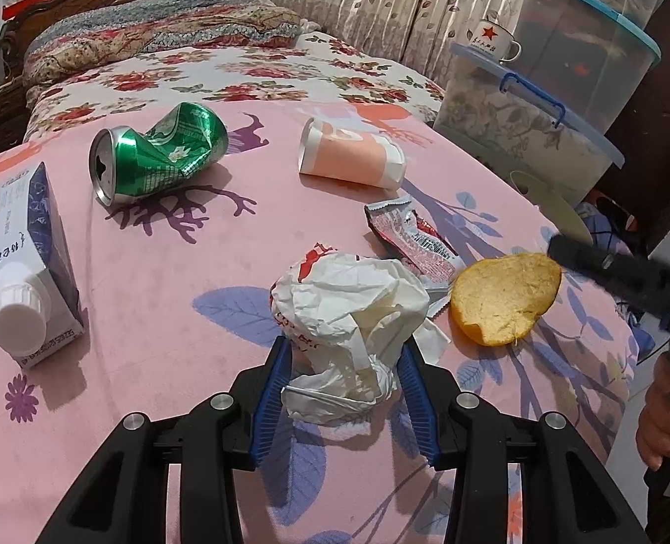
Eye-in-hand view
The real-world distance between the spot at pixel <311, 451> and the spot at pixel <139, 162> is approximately 19.2 cm.
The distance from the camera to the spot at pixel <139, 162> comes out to 15.7 cm.
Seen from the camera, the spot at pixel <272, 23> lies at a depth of 107.5 cm.
